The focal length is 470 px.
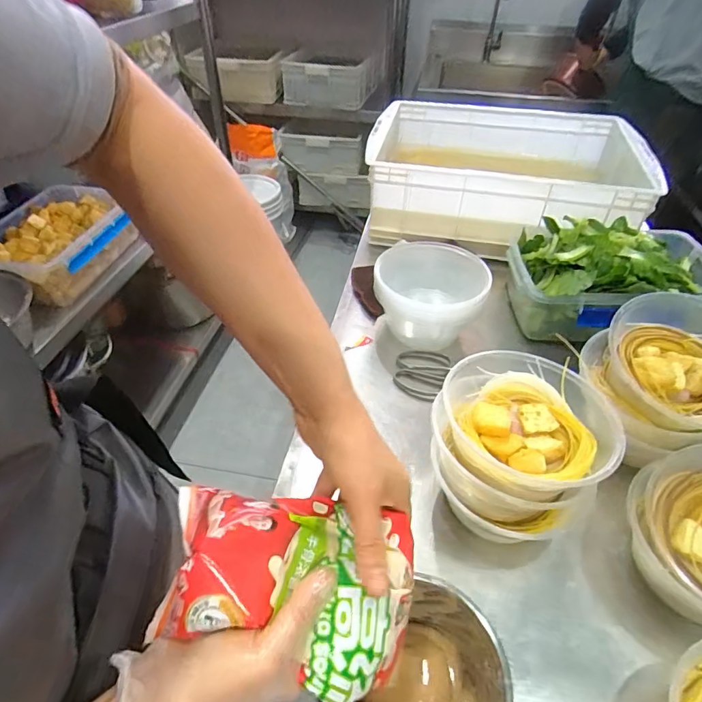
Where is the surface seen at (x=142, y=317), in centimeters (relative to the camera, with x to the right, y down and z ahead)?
(-72.9, -11.5, 162.9)

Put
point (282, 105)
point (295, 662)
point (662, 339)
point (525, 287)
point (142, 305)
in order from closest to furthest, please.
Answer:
point (295, 662)
point (662, 339)
point (525, 287)
point (142, 305)
point (282, 105)

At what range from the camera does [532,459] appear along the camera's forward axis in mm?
447

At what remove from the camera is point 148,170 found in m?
0.268

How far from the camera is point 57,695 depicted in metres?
0.217

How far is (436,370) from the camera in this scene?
68.5 cm

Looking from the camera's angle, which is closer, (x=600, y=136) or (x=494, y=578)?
(x=494, y=578)

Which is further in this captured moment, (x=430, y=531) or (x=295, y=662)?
(x=430, y=531)

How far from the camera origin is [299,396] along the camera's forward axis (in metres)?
0.297

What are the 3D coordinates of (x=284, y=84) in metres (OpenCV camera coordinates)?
(-0.302, -1.214, 2.122)

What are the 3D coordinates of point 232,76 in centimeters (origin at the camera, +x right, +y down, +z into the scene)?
(-57.2, -132.0, 224.5)

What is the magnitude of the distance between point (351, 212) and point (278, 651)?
89.10 inches

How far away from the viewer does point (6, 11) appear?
0.198 m

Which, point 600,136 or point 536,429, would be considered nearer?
point 536,429

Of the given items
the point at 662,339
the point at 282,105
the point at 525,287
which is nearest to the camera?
the point at 662,339

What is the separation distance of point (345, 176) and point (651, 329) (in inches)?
72.95

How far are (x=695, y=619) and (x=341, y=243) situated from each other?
7.588 ft

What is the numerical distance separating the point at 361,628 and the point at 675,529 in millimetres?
343

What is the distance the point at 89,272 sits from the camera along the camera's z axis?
1.144m

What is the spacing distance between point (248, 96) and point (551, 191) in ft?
6.476

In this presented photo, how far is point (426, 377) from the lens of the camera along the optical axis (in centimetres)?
68.0

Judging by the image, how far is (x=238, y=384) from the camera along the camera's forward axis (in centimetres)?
163.0

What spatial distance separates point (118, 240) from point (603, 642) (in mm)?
1195
